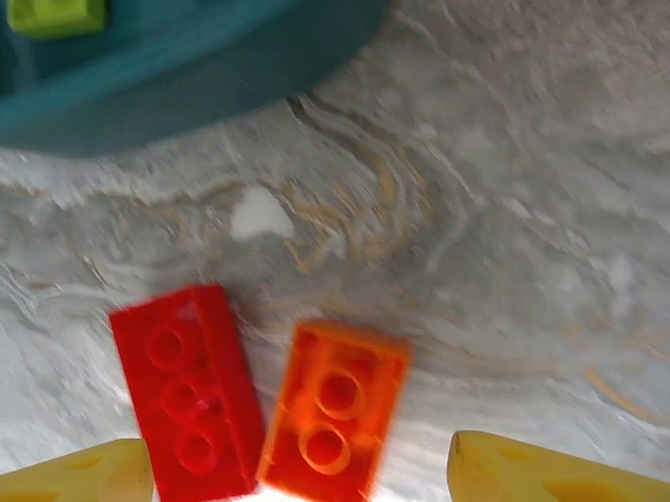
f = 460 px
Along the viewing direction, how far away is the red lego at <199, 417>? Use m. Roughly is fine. The camera is 0.14 m from the red lego at <199, 417>.
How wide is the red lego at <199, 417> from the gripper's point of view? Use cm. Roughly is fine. Approximately 4 cm.
